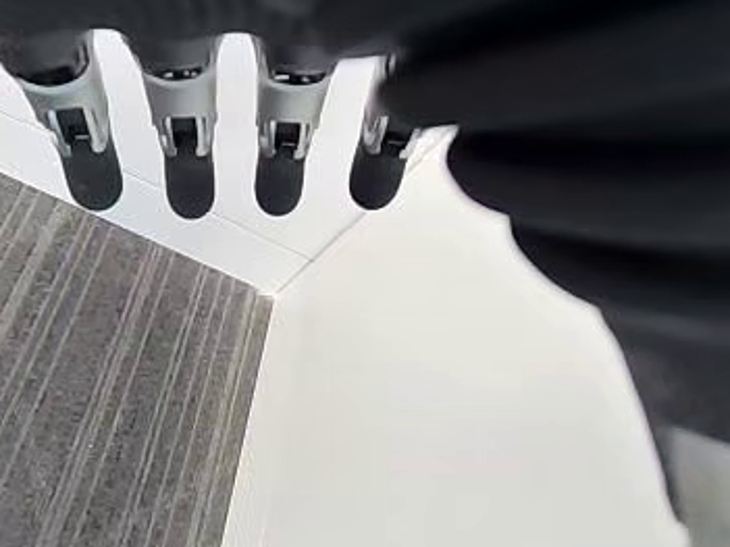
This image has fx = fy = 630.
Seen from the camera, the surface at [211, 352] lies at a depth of 69.9 cm.
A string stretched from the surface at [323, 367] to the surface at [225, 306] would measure 21.2 cm.
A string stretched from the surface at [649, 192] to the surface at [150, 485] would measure 62.3 cm.
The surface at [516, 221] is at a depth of 8.6 cm.
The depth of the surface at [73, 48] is 9.5 cm.
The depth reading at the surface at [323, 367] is 57.1 cm.
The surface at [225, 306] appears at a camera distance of 73.4 cm.
